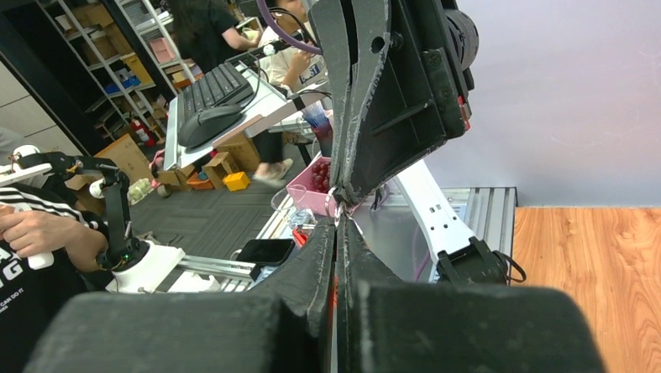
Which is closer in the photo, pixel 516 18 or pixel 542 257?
pixel 516 18

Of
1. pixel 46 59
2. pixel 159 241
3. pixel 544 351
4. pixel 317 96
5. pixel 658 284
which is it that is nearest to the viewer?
pixel 544 351

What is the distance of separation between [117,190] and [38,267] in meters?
0.246

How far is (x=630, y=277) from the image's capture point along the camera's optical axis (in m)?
0.519

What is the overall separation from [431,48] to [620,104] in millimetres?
560

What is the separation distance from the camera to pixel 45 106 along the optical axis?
3.557 metres

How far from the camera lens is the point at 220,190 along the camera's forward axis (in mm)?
3150

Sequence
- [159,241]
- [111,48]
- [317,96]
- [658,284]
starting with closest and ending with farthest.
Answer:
[658,284] < [317,96] < [159,241] < [111,48]

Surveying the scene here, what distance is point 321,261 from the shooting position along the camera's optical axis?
0.096 meters

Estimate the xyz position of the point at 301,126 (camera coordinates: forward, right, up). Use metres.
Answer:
(1.398, -0.113, 0.231)

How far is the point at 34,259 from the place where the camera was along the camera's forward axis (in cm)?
78.1

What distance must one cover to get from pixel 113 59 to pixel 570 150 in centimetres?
481.3

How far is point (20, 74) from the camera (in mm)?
3412

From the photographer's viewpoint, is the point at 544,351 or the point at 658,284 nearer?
the point at 544,351

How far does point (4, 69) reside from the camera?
10.757ft

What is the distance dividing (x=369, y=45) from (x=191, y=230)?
2.838 m

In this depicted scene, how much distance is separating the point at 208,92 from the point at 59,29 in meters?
4.477

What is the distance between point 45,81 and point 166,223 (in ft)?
6.846

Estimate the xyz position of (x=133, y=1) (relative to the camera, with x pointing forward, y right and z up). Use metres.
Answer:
(3.943, -2.169, 2.042)

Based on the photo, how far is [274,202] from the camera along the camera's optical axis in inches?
36.86

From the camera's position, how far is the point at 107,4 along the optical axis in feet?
12.906

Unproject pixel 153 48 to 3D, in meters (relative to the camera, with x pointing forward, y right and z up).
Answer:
(4.200, -2.069, 1.620)

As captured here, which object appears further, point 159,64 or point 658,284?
point 159,64
